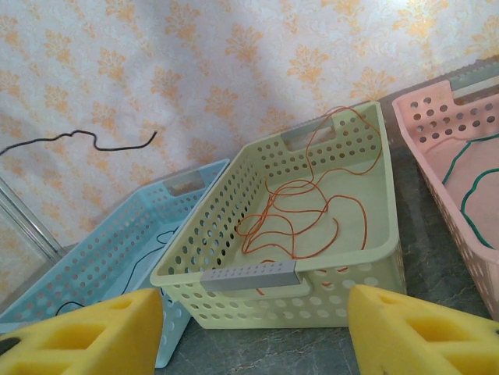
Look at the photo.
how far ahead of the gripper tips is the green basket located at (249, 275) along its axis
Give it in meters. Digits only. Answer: 0.095
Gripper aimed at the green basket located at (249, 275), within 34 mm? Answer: No
